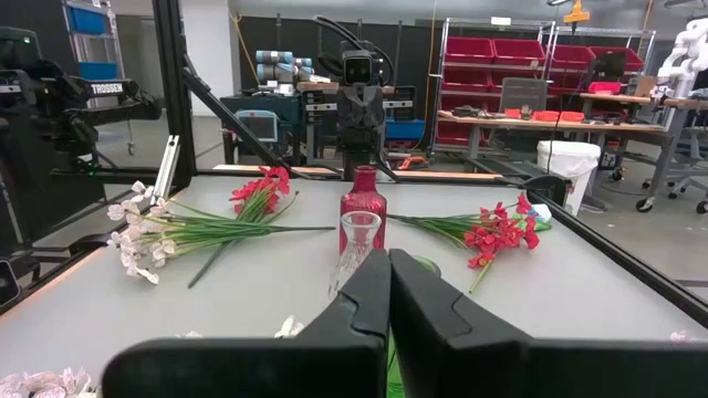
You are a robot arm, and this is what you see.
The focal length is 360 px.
[request] Is the red flower at x=482, y=260 less than 30 in from where the fingers end?
[reply] yes
